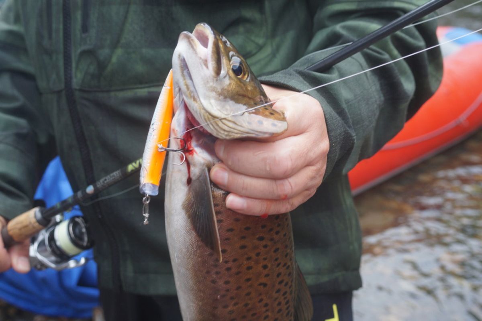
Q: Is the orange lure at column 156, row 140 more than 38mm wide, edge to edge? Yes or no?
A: no
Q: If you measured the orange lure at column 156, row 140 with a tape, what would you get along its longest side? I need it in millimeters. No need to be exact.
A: 105mm
